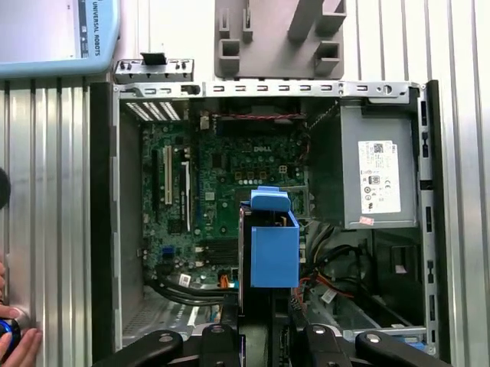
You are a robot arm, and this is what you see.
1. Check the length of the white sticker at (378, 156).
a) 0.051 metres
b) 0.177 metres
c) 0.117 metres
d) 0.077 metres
d
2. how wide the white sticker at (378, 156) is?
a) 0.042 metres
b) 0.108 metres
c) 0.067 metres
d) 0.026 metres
a
